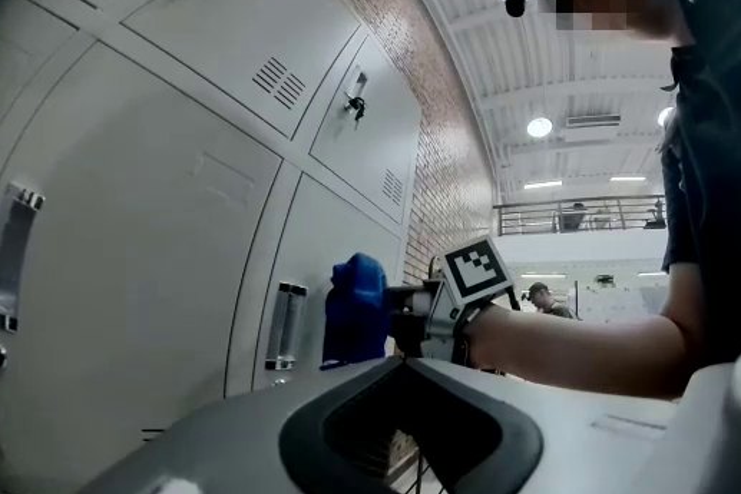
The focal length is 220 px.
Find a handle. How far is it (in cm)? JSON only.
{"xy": [285, 325], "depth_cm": 23.4}
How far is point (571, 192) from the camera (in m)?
4.70
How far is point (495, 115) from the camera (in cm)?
401.9
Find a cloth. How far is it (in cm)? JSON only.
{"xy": [359, 310], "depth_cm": 23.6}
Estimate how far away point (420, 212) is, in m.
1.74
